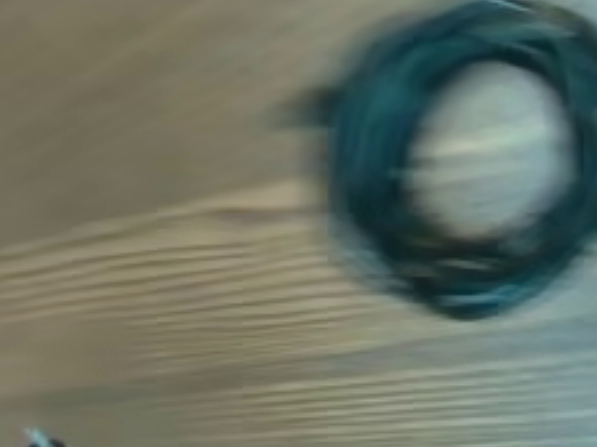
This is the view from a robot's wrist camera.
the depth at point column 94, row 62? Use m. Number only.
0.402
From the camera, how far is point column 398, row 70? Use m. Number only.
0.333
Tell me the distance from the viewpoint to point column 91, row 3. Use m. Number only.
0.400
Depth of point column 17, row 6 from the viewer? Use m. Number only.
0.422
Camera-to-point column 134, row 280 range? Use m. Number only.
0.404
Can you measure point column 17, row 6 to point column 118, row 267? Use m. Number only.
0.139
